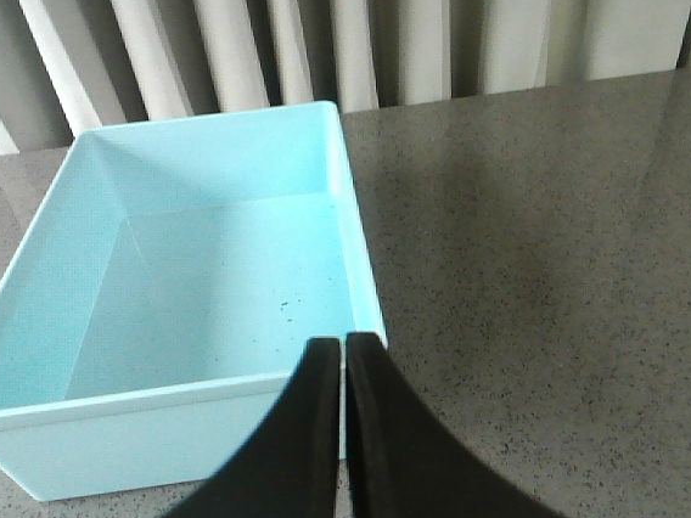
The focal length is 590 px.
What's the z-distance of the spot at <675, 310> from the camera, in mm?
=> That's 458 mm.
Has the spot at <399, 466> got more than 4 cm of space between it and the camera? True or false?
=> True.
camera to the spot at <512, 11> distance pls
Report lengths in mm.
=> 672 mm from the camera.
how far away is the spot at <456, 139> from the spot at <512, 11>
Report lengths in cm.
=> Estimated: 16.4 cm.
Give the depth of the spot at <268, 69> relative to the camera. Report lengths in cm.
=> Approximately 70.1 cm.
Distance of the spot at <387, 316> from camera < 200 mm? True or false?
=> False.
